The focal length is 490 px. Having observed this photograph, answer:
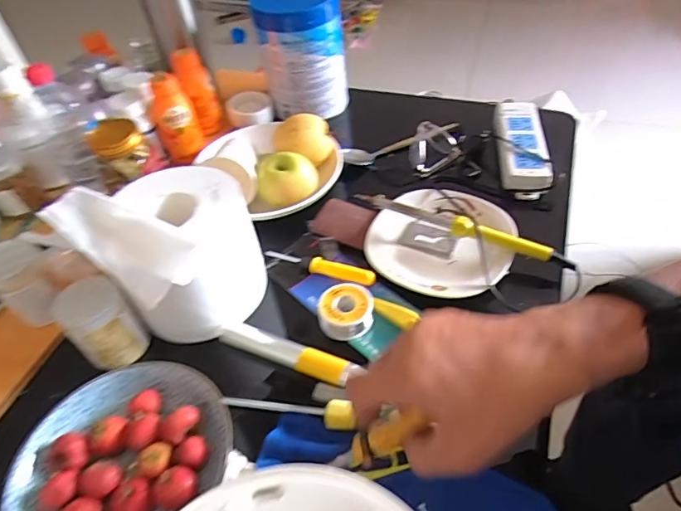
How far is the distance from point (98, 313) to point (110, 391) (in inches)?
2.86

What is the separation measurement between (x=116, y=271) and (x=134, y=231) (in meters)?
0.039

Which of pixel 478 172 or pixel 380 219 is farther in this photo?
pixel 478 172

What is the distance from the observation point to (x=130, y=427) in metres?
0.423

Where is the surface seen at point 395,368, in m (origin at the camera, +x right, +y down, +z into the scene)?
(0.034, 0.069, 0.296)

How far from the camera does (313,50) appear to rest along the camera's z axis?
0.672m

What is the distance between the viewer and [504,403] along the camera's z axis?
28.0cm

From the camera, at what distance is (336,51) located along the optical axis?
2.325 feet

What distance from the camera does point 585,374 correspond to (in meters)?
0.276

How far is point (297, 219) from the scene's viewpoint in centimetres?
61.0

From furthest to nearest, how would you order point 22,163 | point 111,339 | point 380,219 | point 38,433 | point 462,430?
1. point 22,163
2. point 380,219
3. point 111,339
4. point 38,433
5. point 462,430

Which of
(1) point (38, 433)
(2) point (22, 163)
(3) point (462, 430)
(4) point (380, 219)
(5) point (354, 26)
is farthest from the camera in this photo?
(5) point (354, 26)

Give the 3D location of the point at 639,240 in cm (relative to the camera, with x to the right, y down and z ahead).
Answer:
(135.9, -6.6, 217.0)

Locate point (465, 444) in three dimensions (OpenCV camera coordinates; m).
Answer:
(0.074, 0.111, 0.283)

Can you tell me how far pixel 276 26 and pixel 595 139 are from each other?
1.696 m

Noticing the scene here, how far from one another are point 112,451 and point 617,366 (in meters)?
0.396

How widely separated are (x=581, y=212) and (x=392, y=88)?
3.265ft

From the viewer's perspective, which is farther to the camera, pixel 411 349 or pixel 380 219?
pixel 380 219

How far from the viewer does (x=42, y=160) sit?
0.642 metres

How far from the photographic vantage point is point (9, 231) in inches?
25.05

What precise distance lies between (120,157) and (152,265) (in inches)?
9.41

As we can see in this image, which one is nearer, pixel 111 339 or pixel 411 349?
pixel 411 349

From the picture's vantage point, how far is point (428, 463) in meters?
0.293
